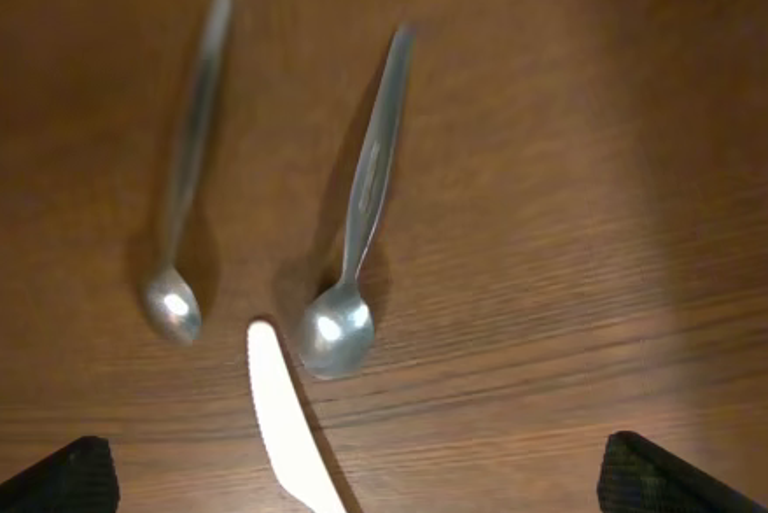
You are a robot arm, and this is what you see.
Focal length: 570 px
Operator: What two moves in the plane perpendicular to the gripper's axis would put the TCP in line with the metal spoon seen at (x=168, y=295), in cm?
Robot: left by 7.9 cm; down by 4.2 cm
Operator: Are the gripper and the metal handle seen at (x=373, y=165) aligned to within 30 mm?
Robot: yes
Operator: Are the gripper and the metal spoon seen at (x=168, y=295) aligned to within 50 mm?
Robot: no
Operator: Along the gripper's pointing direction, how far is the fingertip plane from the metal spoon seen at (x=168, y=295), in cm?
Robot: 13.3 cm
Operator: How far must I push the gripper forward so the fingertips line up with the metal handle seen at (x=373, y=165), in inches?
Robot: 5.1 in
